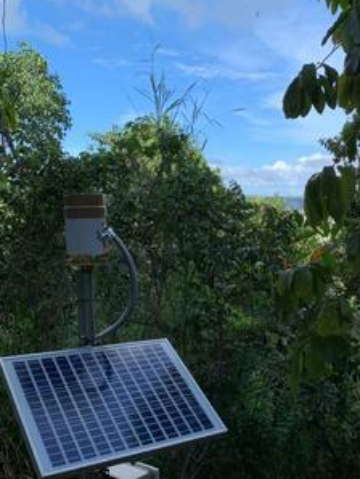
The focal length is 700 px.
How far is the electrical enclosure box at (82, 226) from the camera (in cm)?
193.7
